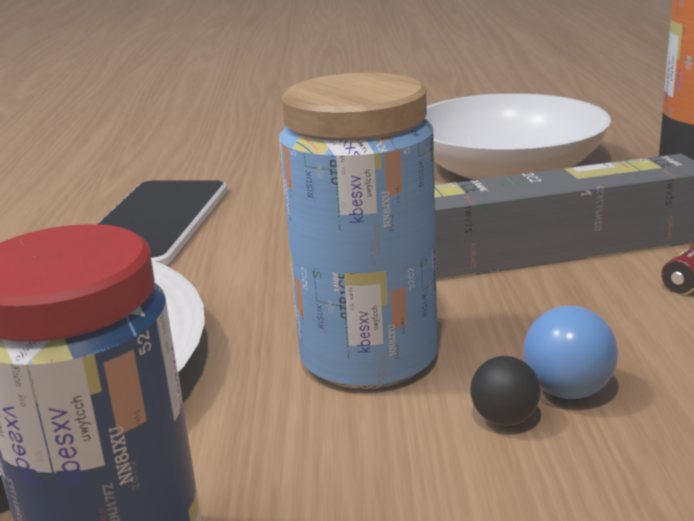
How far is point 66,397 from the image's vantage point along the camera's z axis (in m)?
0.266

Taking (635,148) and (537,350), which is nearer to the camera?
(537,350)

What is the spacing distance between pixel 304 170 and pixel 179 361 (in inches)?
4.44

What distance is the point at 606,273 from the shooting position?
0.534 meters

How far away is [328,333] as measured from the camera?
1.383ft

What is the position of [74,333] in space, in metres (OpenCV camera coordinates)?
(-0.080, 0.022, 0.262)

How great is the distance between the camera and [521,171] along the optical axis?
64.6cm

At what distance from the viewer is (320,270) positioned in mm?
409

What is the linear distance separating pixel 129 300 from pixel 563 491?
0.194m

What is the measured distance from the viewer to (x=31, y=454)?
0.905 feet

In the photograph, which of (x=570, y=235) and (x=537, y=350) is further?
(x=570, y=235)

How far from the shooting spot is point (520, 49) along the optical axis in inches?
44.00

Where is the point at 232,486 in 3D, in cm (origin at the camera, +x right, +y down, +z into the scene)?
(-4.8, 9.5, 37.4)

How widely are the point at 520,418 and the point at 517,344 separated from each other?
0.266ft

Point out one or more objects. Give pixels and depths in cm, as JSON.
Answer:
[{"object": "ball", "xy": [571, 352], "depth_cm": 39.3}]

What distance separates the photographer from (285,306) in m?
0.520

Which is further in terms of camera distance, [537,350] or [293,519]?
[537,350]

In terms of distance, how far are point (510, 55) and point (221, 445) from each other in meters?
0.811
